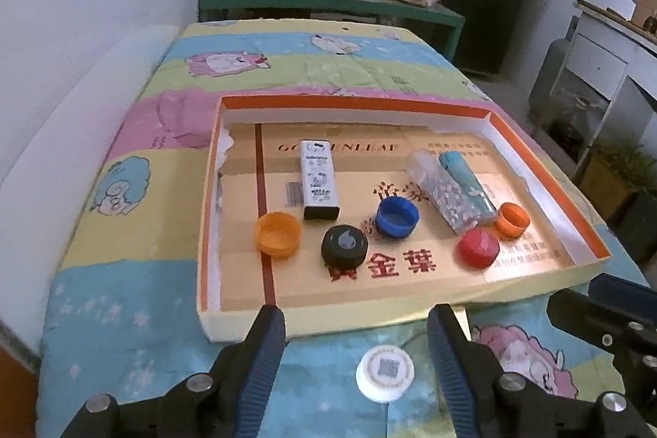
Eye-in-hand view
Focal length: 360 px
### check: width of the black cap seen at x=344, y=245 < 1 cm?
No.

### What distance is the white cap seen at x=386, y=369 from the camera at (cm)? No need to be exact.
17

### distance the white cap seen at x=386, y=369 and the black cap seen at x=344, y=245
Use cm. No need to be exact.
8

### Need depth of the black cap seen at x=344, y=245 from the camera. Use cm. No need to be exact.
23

